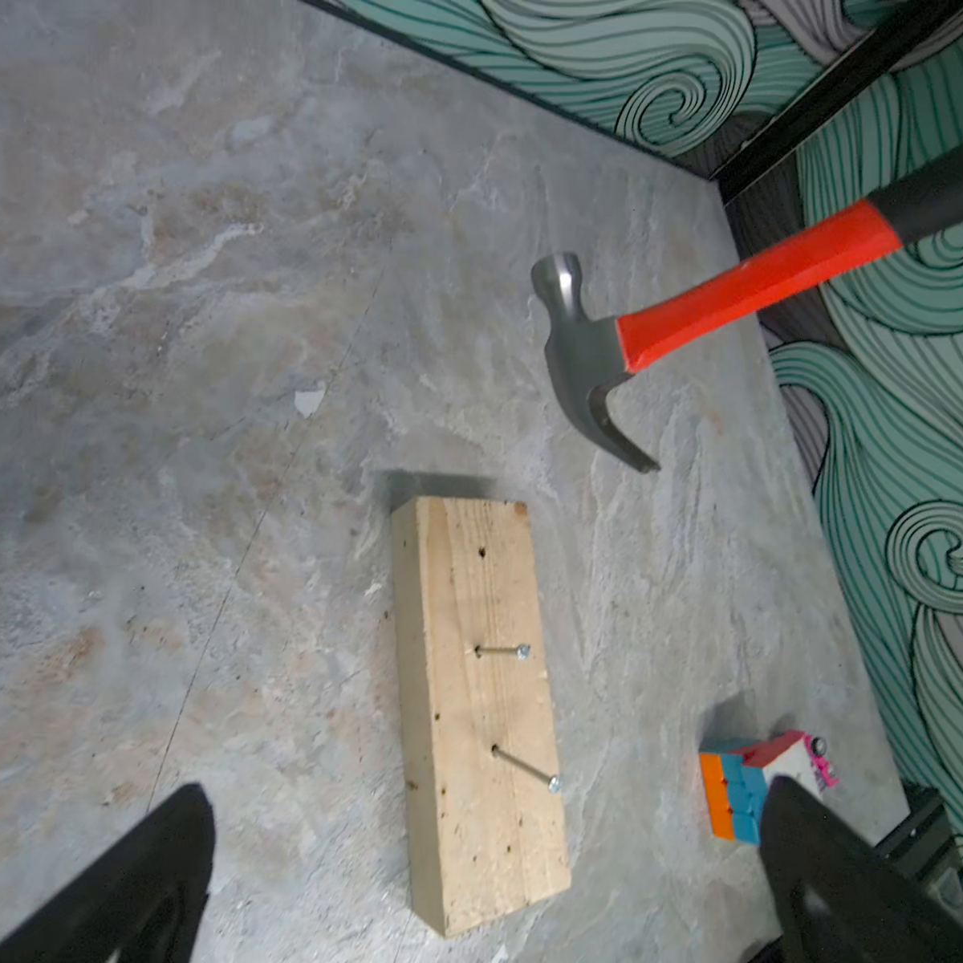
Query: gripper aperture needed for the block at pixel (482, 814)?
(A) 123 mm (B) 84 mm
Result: B
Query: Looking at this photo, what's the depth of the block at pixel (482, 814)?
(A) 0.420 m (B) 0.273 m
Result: B
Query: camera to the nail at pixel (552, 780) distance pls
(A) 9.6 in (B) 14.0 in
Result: A
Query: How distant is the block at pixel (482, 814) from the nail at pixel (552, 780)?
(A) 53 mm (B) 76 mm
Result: A
